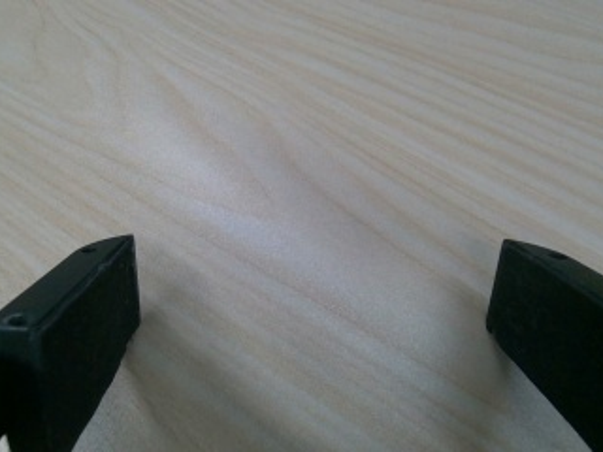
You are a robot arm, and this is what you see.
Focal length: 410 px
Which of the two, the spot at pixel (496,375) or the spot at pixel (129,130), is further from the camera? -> spot at pixel (129,130)
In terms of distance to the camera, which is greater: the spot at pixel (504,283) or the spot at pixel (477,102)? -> spot at pixel (477,102)
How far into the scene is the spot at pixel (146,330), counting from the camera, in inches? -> 3.9
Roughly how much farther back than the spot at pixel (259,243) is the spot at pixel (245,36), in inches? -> 1.5
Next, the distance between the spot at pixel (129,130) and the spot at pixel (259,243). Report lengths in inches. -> 2.3
